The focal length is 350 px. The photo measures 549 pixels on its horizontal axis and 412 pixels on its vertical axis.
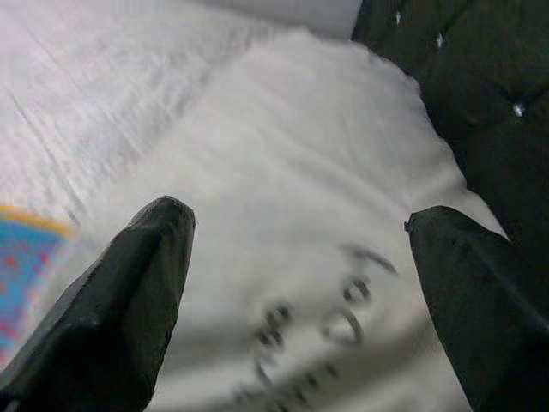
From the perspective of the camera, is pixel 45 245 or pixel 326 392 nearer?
pixel 326 392

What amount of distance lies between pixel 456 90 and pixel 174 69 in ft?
1.761

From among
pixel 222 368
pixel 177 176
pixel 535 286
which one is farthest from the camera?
pixel 177 176

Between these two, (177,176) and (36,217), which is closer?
(177,176)

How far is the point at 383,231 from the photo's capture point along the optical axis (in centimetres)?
21.7

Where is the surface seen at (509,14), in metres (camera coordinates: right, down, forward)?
(0.306, -0.246, 0.456)

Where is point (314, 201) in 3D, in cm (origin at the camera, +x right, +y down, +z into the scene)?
(2.6, -0.1, 23.1)

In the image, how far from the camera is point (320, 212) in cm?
22.7

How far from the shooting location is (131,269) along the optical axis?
0.063 m

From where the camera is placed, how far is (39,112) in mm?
509

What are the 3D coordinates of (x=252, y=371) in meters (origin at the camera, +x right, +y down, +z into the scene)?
(-0.013, 0.103, 0.213)

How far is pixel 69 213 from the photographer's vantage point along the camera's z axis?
1.226 feet

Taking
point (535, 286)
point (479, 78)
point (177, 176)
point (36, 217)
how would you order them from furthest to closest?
point (479, 78), point (36, 217), point (177, 176), point (535, 286)

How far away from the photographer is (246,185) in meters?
0.242

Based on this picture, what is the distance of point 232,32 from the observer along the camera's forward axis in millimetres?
1018

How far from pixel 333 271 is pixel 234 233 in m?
0.067

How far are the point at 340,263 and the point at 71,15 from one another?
0.981m

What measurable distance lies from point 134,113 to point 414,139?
0.438m

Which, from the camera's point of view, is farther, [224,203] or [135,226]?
[224,203]

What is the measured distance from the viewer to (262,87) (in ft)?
1.114

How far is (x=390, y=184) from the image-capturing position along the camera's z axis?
0.251 meters

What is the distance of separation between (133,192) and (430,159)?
0.243 m

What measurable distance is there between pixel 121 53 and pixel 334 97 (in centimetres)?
59.5
